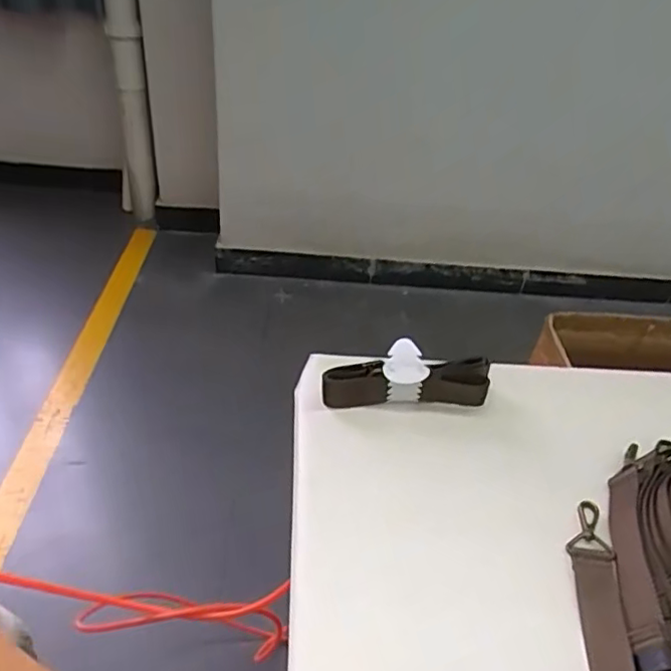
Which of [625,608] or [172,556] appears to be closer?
[625,608]

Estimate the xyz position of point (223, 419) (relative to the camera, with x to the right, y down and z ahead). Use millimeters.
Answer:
(-387, 290, 2098)

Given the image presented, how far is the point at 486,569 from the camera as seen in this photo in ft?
1.776

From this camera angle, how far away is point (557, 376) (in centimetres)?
75.4

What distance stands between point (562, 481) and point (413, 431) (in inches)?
6.25

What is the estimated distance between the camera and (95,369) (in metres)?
1.989

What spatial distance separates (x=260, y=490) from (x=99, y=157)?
5.492 ft

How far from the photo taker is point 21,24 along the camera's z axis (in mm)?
2162

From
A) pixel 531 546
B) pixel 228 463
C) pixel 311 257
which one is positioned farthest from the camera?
pixel 311 257

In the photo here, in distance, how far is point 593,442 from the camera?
2.176 ft

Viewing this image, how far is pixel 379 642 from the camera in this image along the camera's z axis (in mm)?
494

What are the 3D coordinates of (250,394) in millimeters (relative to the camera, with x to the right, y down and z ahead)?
(-305, 211, 2180)

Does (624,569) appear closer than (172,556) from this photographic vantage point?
Yes

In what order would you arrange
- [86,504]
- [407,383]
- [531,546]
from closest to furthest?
[531,546]
[407,383]
[86,504]

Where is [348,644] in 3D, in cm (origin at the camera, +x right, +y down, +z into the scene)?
(1.0, 25.0, 49.1)

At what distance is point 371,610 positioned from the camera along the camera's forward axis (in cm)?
50.7

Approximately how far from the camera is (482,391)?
2.255ft

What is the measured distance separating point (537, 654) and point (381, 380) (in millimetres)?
300

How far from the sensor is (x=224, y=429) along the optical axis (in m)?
2.083

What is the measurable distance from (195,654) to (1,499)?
662 mm

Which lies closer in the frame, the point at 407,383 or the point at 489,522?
the point at 489,522

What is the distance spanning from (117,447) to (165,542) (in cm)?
33.7

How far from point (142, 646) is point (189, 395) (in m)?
0.977
